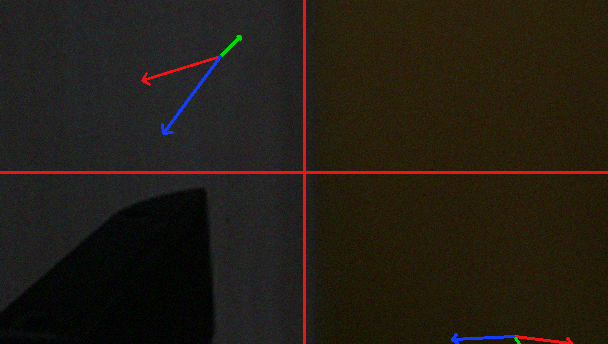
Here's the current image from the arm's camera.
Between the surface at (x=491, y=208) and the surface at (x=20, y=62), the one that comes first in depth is the surface at (x=491, y=208).
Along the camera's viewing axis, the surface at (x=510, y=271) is 120 mm out.
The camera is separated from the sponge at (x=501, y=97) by 126 mm.
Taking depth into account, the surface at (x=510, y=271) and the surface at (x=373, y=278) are 25 mm apart.
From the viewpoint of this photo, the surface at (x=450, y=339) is 121 mm away.
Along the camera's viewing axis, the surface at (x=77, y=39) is 183 mm out.
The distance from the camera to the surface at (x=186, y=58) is 177 mm.
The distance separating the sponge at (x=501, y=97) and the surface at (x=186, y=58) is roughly 84 mm.
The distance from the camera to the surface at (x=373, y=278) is 125 mm.
